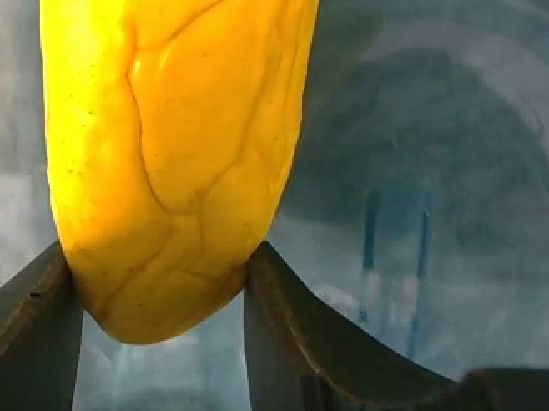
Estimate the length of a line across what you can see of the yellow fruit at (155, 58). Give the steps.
True span ~ 4.3 cm
Edge pixels: (44, 58), (307, 58)
Span in pixels = 307 - 44 = 263 px
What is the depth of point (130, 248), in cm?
11.6
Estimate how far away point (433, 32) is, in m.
0.135
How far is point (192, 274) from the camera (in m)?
0.123
